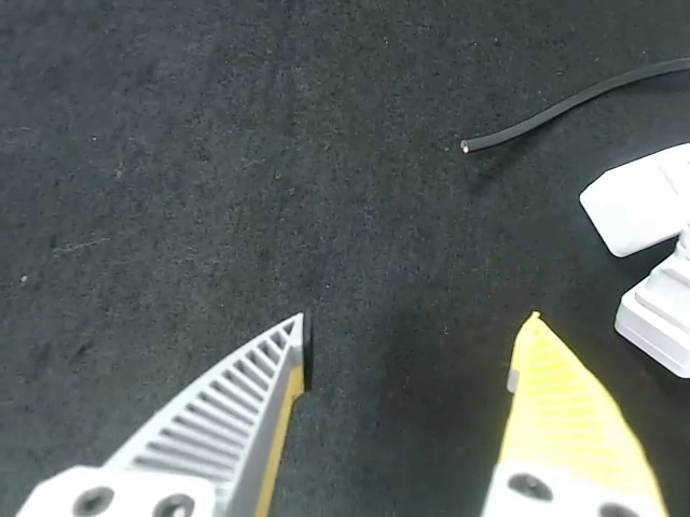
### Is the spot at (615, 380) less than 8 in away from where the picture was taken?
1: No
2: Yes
2

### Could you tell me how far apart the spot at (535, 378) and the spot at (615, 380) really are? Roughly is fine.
3 in

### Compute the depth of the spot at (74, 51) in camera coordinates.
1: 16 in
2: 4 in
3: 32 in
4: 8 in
4

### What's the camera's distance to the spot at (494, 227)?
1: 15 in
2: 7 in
2

